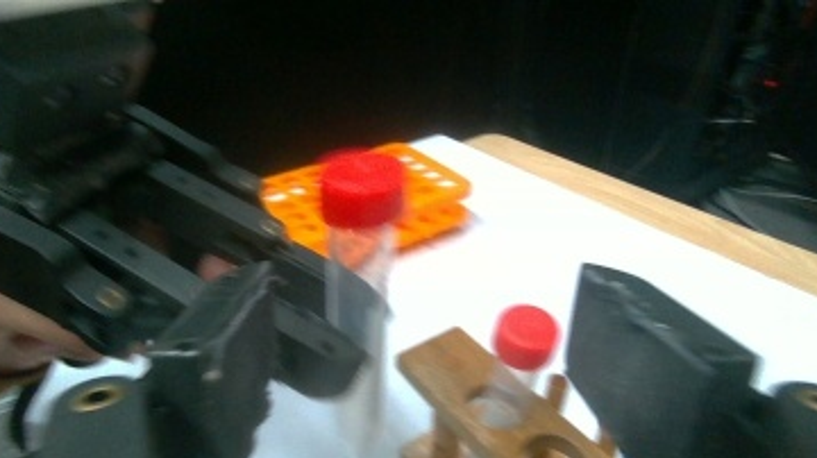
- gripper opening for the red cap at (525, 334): 17 millimetres
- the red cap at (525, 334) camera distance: 158 millimetres
